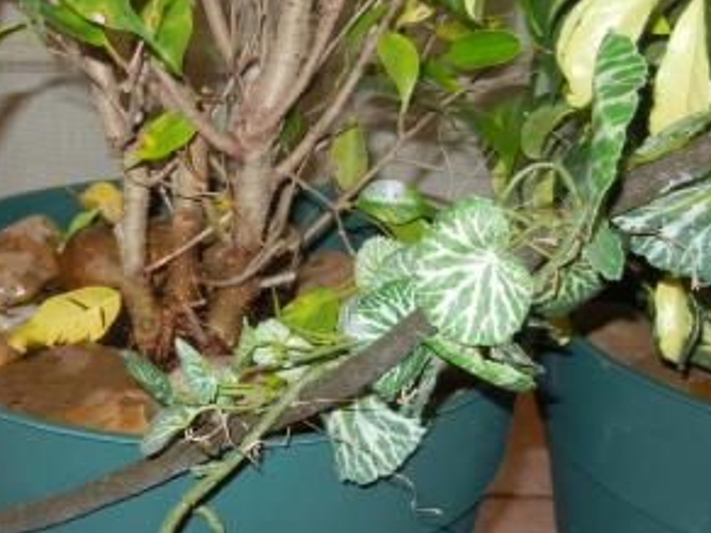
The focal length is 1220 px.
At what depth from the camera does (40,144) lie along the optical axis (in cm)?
110

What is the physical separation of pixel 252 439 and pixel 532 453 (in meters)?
0.77

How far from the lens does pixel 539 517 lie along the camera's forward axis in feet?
3.87

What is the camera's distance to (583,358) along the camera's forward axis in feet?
2.40

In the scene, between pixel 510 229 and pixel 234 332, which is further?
pixel 234 332

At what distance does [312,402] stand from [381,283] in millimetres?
61

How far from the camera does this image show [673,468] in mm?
688

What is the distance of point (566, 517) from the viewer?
812 mm

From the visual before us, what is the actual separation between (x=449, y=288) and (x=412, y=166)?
61 cm

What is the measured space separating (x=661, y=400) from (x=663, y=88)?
0.18 metres

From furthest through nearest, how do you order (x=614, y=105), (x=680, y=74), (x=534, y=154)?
(x=534, y=154)
(x=680, y=74)
(x=614, y=105)

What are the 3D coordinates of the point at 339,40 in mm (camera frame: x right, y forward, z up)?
(-10, 708, 131)

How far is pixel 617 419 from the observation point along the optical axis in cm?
71

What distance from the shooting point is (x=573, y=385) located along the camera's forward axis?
0.75 metres

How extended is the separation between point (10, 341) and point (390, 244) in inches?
10.7

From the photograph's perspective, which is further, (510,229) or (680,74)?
(680,74)

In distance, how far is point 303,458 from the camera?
61 centimetres

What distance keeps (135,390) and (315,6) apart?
28 centimetres

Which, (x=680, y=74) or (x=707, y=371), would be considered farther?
(x=707, y=371)

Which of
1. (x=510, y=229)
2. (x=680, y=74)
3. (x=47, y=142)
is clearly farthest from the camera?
(x=47, y=142)

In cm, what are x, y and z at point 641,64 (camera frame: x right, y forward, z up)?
(9, 41, 7)

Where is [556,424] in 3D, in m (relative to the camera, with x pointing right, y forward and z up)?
(0.13, 0.78, -0.10)

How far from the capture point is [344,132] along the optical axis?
32.5 inches
